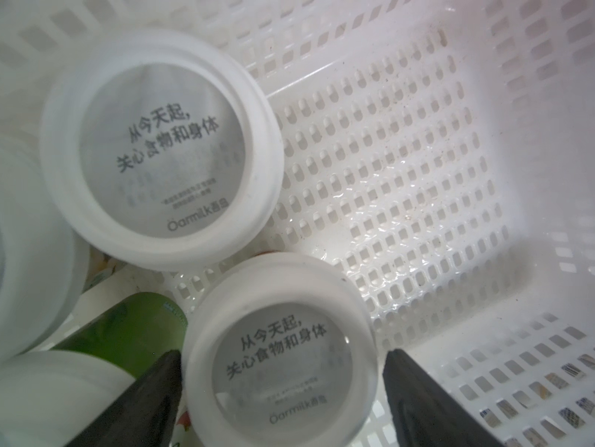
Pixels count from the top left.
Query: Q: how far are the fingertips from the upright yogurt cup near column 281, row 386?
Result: Around 0.3 inches
